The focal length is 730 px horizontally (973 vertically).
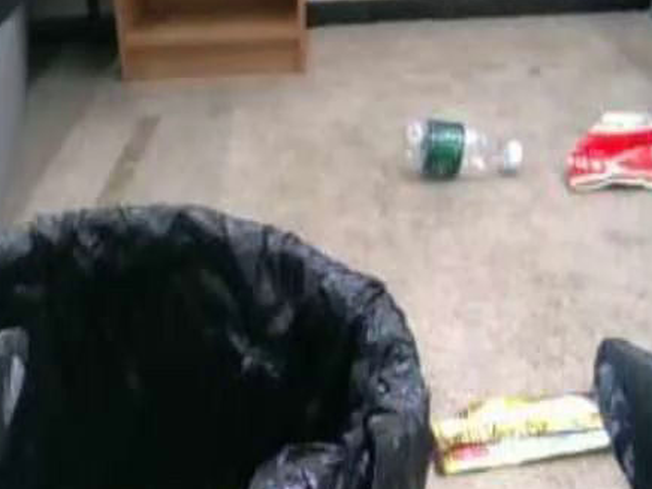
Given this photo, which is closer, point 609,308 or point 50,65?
point 609,308

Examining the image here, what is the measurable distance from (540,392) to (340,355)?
1.532ft

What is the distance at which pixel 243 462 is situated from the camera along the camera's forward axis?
0.384m

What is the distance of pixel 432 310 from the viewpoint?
0.860 m

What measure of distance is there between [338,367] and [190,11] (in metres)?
1.501

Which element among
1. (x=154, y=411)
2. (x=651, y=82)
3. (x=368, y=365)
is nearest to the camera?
(x=368, y=365)

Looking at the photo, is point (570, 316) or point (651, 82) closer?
point (570, 316)

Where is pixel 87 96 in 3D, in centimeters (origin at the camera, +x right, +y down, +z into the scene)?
(-49.7, -23.0, 151.6)

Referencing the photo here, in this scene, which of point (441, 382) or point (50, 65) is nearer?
point (441, 382)

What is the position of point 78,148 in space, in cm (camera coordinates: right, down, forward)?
(-43.8, -12.6, 128.0)

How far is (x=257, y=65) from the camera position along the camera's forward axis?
5.184 ft

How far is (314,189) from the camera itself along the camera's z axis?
1130mm

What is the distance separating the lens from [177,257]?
0.372 metres

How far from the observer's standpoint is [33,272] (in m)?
0.367

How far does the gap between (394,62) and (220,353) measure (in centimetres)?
128.5

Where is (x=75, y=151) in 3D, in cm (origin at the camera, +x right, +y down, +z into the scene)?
(-44.3, -12.3, 127.9)

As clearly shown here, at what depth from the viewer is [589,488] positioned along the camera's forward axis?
0.632 meters

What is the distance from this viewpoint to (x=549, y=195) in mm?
1091

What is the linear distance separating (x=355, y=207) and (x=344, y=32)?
808 millimetres

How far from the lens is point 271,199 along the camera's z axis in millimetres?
1105

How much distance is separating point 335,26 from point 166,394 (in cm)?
154.2

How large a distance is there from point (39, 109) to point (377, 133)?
2.245ft

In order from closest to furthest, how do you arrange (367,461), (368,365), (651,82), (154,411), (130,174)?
(367,461) < (368,365) < (154,411) < (130,174) < (651,82)
